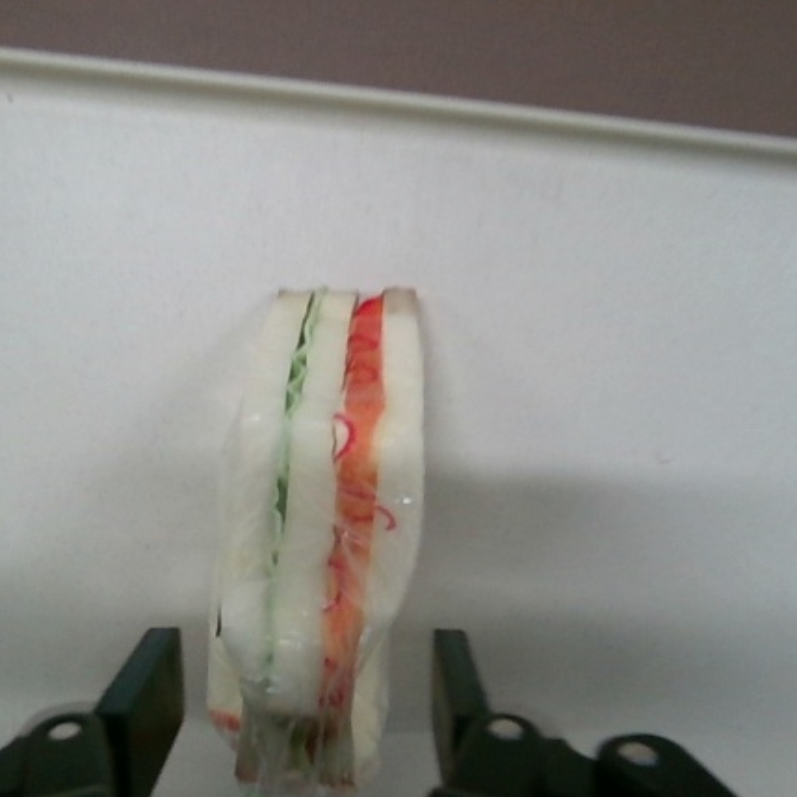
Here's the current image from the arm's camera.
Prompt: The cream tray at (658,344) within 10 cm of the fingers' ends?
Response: Nope.

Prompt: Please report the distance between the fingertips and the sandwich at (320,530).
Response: 31 mm.

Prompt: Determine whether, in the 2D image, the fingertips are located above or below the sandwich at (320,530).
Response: Below.

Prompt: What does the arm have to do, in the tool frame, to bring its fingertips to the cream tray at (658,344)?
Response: Right: 114 mm, up: 67 mm, forward: 96 mm.

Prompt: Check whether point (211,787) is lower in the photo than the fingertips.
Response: Yep.

